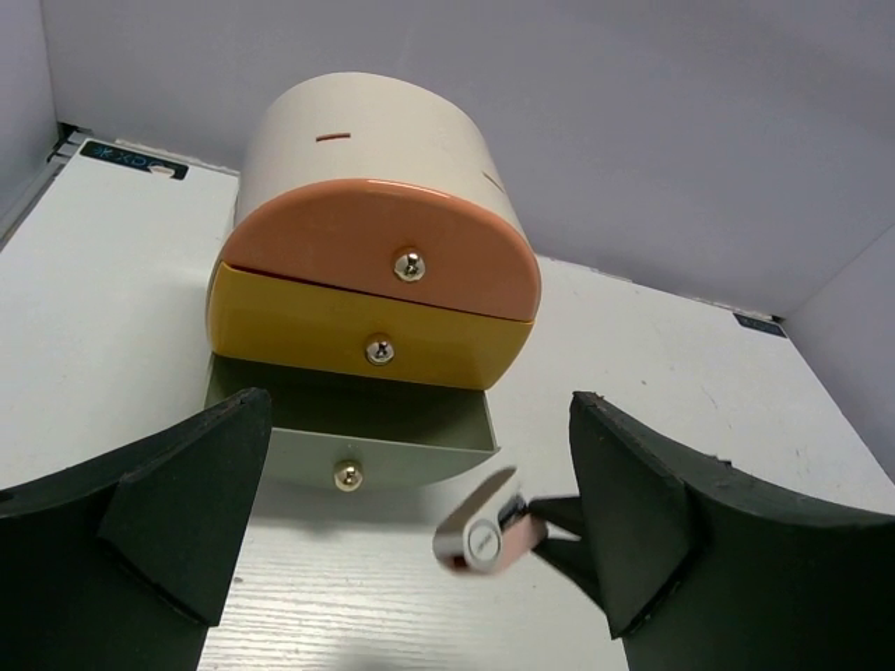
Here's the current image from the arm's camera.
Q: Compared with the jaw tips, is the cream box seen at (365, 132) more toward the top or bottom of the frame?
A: top
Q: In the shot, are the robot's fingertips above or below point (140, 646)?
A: above
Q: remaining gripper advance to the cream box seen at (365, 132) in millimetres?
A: 242 mm
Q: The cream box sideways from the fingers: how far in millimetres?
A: left by 42 mm
